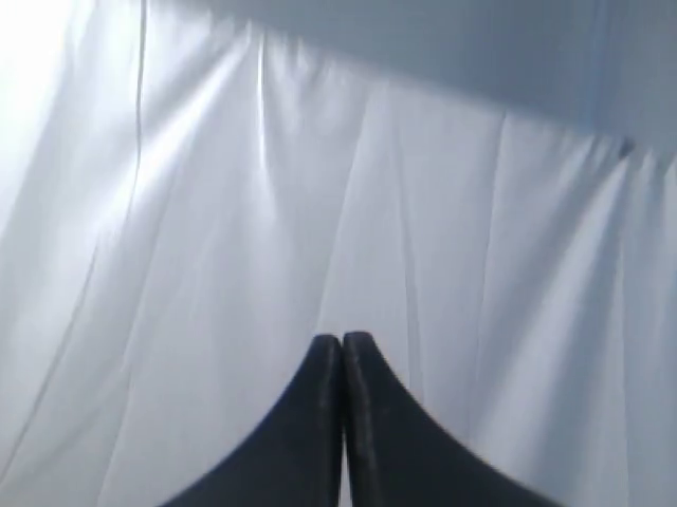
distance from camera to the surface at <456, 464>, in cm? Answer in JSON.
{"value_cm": 6.8}

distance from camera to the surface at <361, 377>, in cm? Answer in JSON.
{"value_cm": 9.4}

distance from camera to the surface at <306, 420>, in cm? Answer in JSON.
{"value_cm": 8.1}

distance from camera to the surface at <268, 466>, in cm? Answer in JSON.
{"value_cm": 6.9}

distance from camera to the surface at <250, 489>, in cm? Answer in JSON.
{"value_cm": 6.3}

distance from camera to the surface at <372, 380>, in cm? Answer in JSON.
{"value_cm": 9.3}

